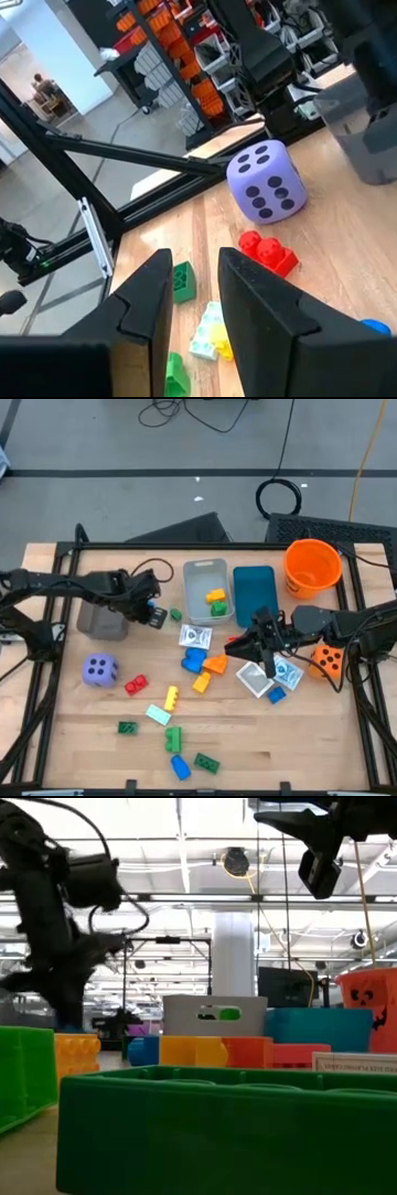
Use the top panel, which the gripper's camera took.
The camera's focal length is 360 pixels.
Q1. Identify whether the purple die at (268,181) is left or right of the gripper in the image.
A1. right

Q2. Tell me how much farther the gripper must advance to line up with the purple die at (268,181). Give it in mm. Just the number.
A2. 311

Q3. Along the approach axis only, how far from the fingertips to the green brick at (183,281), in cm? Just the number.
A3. 29.3

